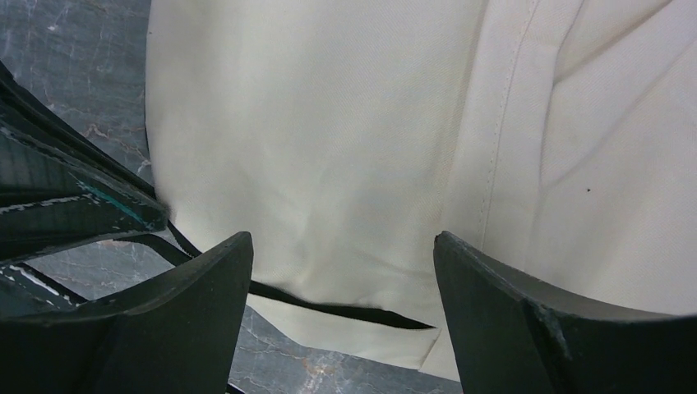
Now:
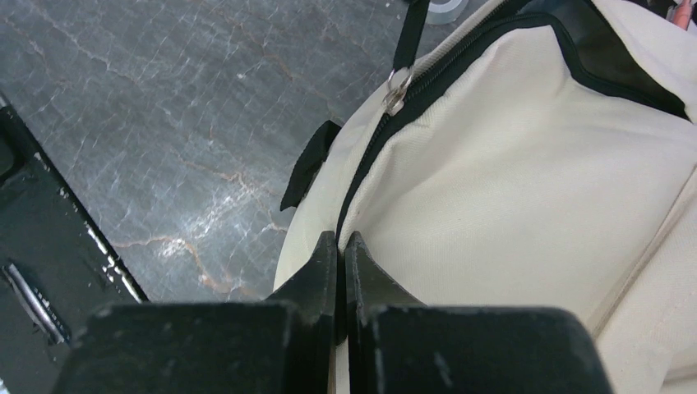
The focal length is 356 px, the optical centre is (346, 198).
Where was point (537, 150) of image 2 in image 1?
out of view
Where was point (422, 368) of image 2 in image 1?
on the gripper
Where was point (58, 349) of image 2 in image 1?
out of view
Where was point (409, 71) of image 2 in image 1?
moved
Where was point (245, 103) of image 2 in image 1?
[69, 54]
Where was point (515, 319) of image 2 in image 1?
on the gripper
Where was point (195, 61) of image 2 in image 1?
[1, 31]
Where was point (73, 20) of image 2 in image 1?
out of view
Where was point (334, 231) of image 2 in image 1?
moved
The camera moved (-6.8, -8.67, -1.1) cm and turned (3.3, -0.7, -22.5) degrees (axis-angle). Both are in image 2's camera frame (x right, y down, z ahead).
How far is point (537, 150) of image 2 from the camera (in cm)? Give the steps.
Same point in image 1: out of view, so can't triangulate
Estimated depth ≈ 18.2 cm
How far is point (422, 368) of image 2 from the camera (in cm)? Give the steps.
Same point in image 1: it moves with the camera, so can't triangulate
Estimated depth ≈ 3.1 cm
